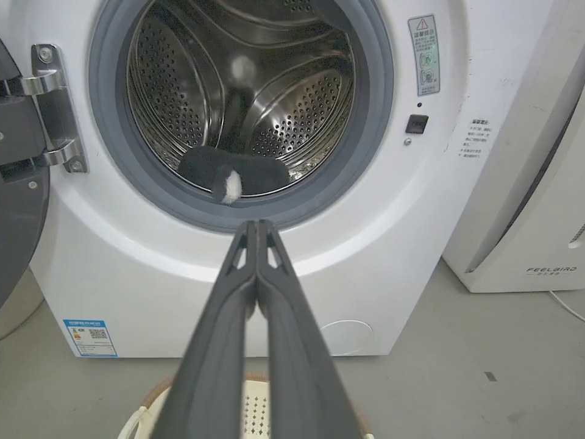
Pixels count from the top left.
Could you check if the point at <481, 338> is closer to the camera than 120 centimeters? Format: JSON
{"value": true}
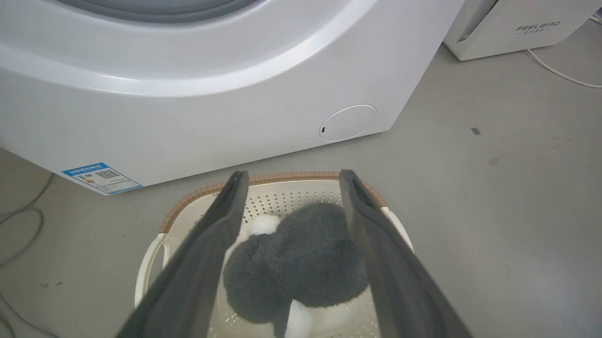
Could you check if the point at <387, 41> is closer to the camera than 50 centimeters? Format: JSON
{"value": true}
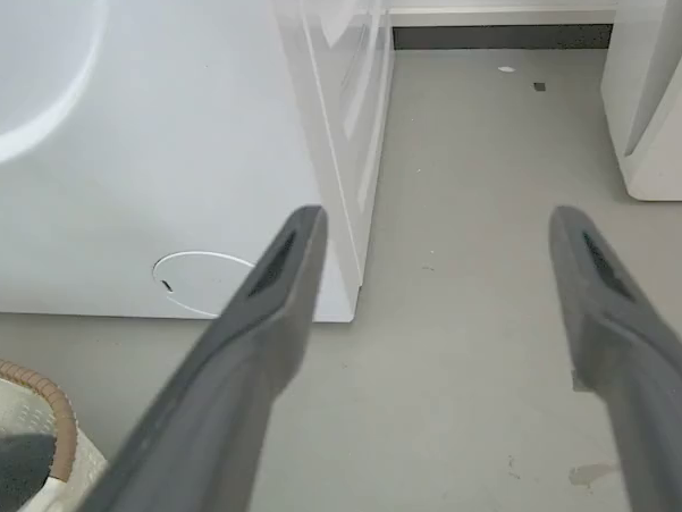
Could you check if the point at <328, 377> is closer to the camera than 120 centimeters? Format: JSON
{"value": true}
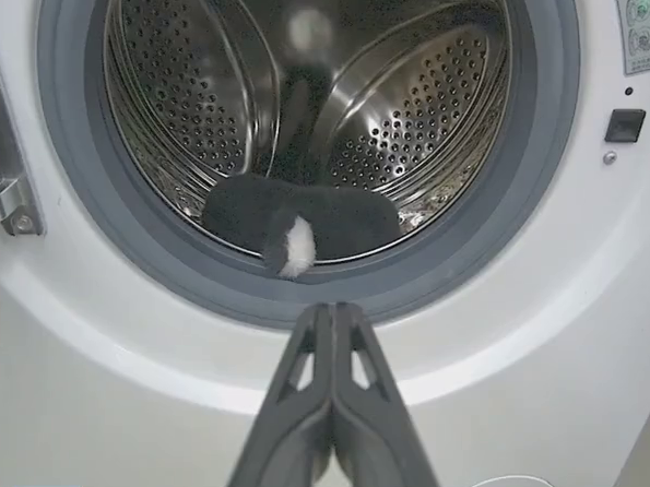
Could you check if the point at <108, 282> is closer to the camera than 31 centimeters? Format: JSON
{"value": false}
